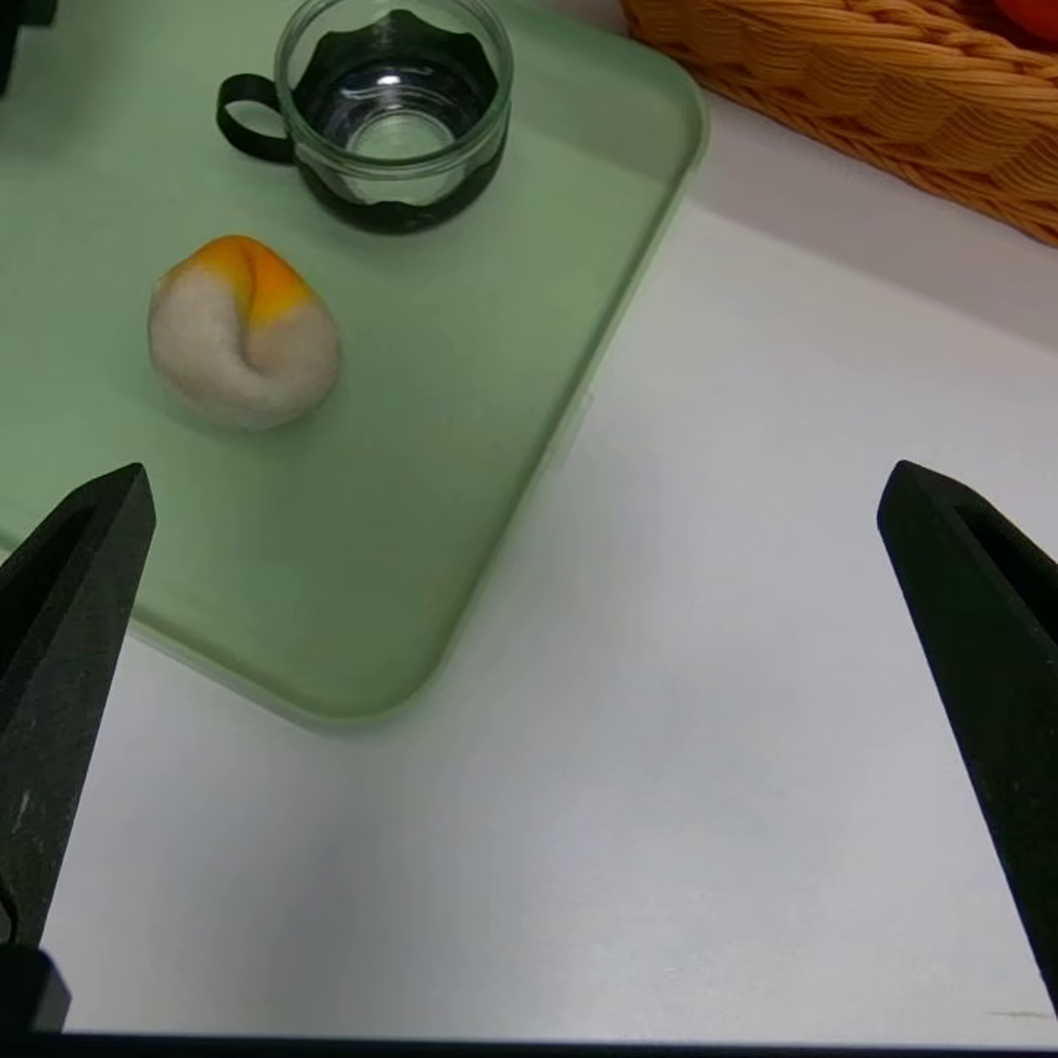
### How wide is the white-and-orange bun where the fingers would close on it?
about 5.8 cm

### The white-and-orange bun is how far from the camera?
about 29.5 cm

